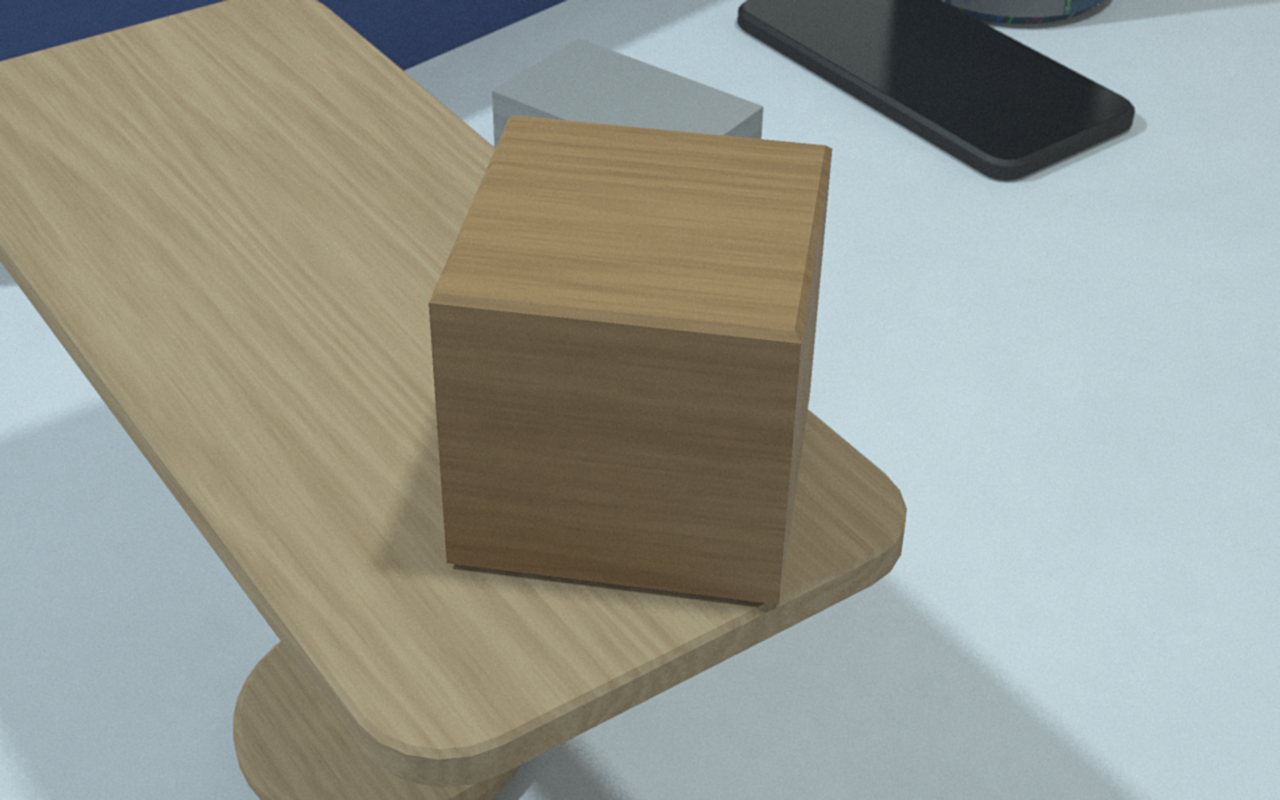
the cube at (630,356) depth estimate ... 256 millimeters
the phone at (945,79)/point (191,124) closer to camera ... point (191,124)
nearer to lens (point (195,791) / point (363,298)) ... point (363,298)
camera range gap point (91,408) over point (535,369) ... 258 millimeters
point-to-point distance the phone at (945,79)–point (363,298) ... 363 millimeters
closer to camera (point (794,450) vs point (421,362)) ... point (794,450)
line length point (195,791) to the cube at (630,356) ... 207 millimeters
